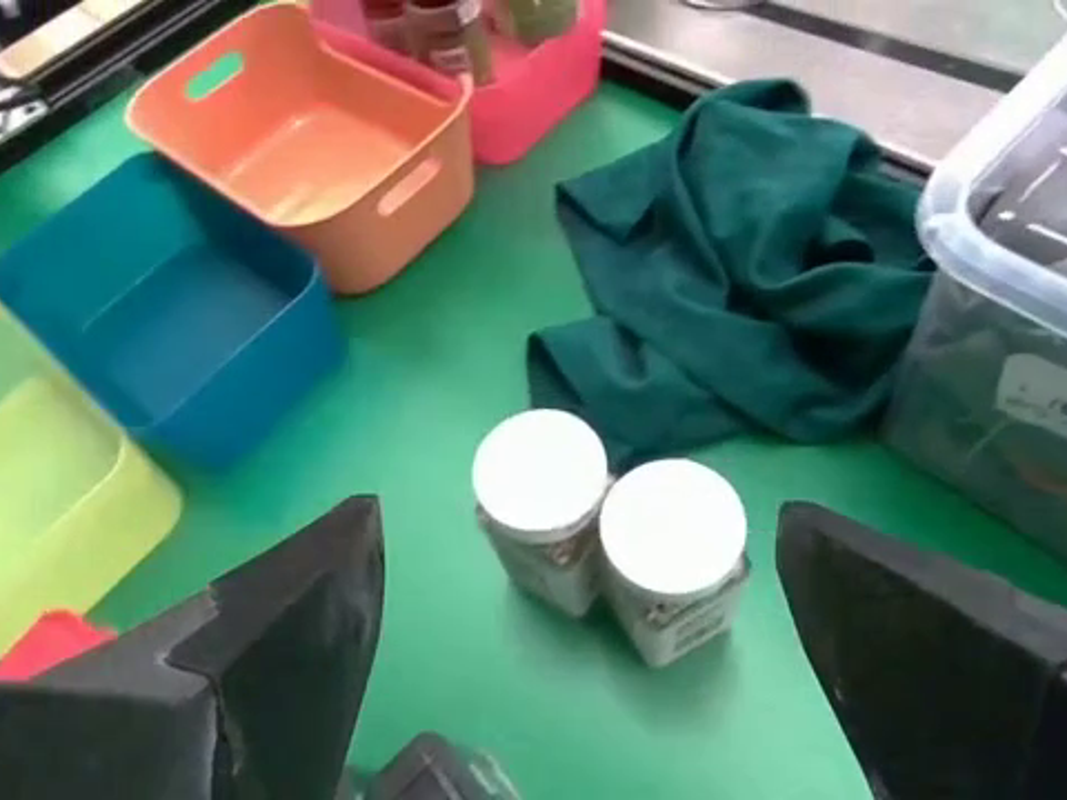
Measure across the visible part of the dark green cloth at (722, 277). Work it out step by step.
Physical size ≈ 17.7 cm
Edge pixels: (700, 100), (742, 430)
Apparent size = √((742 - 700)² + (430 - 100)²) = 333 px
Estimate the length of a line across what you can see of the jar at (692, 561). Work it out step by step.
Physical size ≈ 4.3 cm
Edge pixels: (606, 565), (746, 559)
Apparent size = √((746 - 606)² + (565 - 559)²) = 140 px
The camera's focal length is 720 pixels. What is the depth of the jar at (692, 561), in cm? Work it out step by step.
Depth = focal length × physical size / apparent size = 720 × 4.3 / 140 = 22.1 cm
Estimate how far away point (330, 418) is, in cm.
40.6
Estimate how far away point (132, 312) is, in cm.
47.6
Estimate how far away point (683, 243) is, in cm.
37.9
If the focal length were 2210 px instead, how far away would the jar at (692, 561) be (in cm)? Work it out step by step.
Depth = focal length × physical size / apparent size = 2210 × 4.3 / 140 = 67.9 cm
